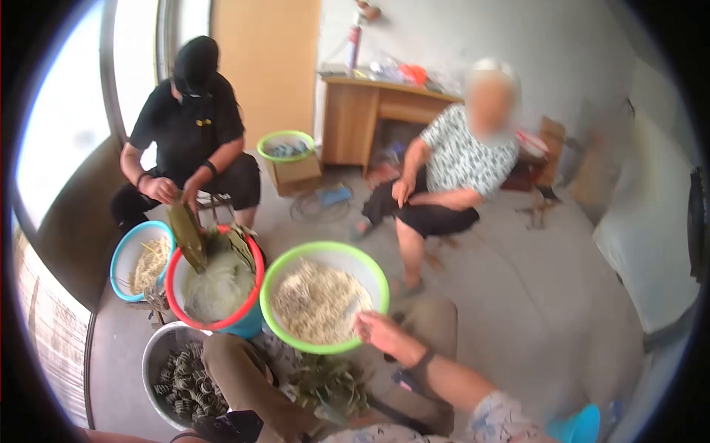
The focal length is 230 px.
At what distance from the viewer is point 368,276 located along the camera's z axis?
0.702 metres

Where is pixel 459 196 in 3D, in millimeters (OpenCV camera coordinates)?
(384, -112, 817)

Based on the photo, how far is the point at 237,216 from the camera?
91.5 cm

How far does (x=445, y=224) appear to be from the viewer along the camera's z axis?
88.1cm

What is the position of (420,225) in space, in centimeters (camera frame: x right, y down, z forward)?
(24.0, 0.0, 88.2)

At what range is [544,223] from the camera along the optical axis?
1.594 meters

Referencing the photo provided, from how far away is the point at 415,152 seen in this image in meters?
0.891

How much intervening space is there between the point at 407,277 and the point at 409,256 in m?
0.125

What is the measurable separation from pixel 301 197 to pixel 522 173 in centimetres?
239.3

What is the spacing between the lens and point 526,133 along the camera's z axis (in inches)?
53.13

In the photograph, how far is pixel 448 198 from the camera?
2.766ft

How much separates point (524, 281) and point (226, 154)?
5.918ft

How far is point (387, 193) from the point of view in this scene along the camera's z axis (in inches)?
37.19

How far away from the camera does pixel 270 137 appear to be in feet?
4.662

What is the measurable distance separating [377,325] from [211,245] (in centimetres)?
63.6

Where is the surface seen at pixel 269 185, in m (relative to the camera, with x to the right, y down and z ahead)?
(-0.565, -0.245, 1.314)

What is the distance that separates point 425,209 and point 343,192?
733mm

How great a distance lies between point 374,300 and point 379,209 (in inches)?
16.28
